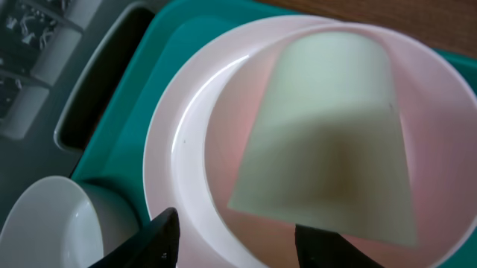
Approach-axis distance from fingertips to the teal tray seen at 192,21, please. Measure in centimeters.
~16.9 cm
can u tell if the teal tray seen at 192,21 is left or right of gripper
Left
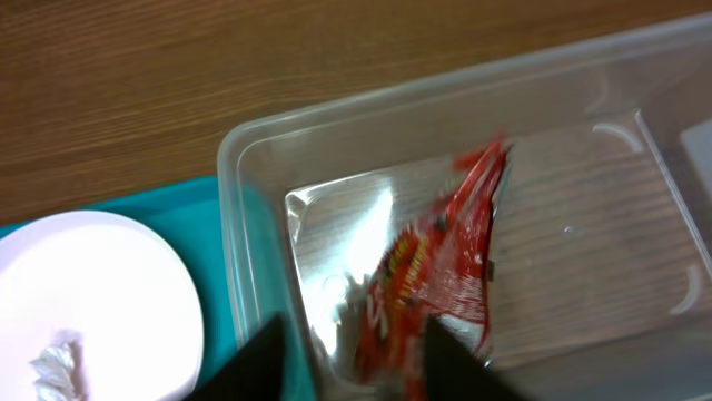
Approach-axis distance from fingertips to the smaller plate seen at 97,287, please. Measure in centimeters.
~13.9 cm
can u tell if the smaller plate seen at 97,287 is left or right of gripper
Left
